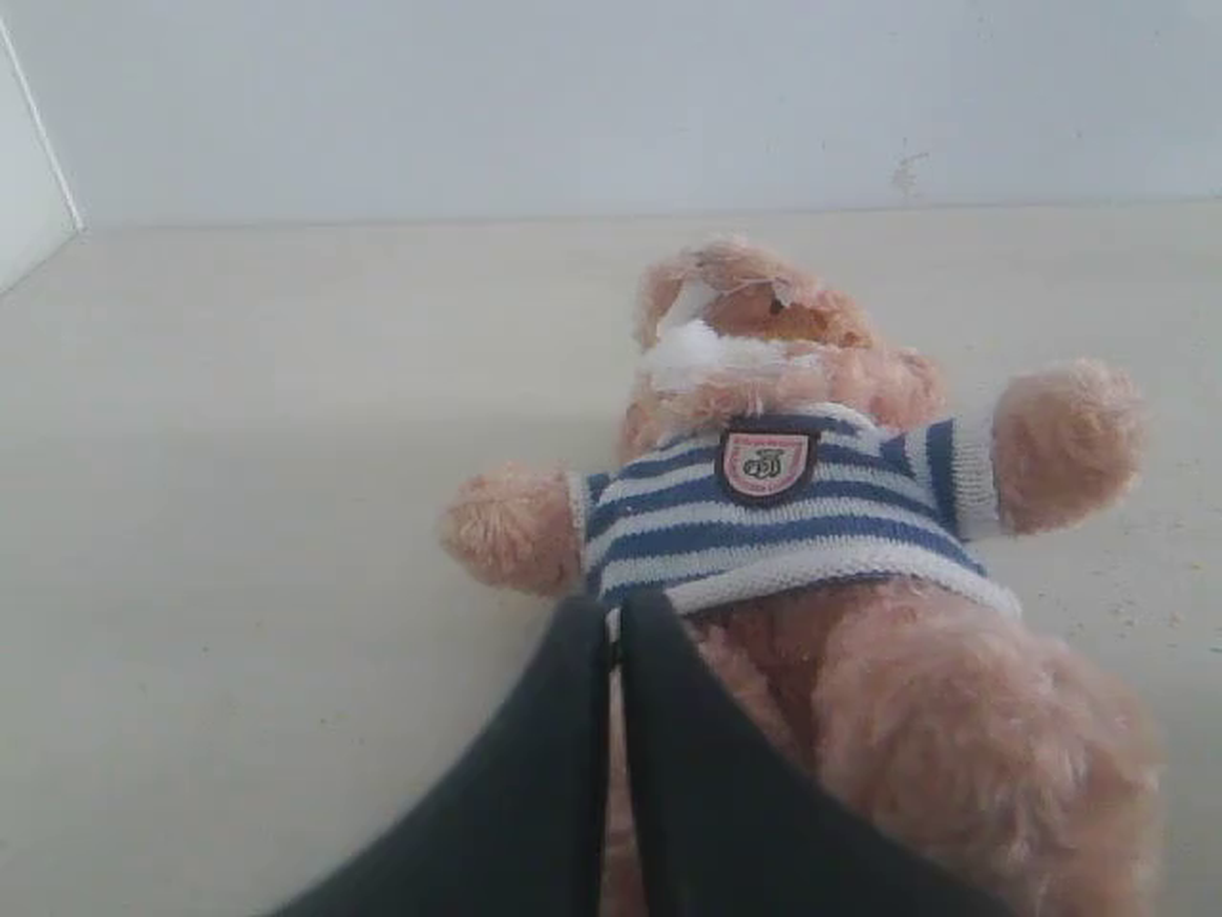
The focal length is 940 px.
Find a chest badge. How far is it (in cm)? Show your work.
Position in the image: (766, 467)
Edges: (718, 464), (811, 469)
Size in pixels = sqrt((811 - 718)**2 + (469 - 464)**2) = 93 px
Actual size ~ 2.9 cm
Distance from the camera = focal length * actual size / size in pixels = 940 * 2.9 / 93 = 29.3 cm
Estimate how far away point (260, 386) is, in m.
0.509
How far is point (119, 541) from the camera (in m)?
0.409
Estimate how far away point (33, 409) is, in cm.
49.8
